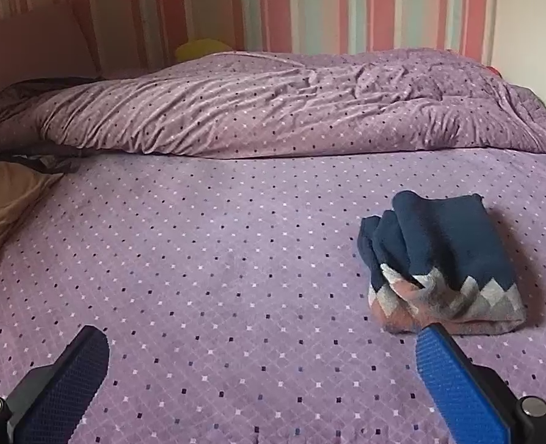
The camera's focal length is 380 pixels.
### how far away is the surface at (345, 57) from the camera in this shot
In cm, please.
approx. 152.9 cm

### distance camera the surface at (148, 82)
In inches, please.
approx. 43.3 in

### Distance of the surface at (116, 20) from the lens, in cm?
approx. 167.7 cm

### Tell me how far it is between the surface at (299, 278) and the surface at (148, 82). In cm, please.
approx. 82.3 cm

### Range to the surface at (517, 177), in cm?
approx. 91.4 cm

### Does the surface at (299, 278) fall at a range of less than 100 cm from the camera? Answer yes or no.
yes

